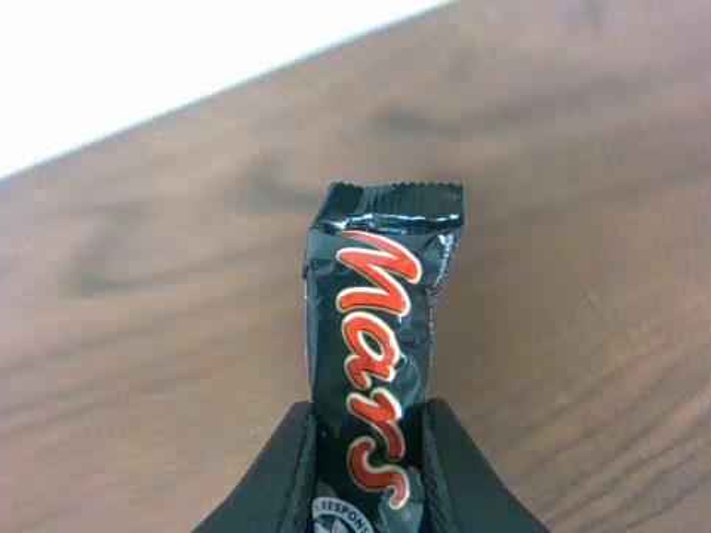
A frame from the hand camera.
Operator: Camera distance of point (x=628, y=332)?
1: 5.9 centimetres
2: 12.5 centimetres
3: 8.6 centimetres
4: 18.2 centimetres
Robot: 4
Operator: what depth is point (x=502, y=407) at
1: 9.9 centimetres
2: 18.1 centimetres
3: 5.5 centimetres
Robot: 2
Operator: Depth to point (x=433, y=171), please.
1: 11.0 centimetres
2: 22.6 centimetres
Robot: 2
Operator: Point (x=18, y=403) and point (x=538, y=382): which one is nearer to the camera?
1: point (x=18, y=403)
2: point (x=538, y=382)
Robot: 2
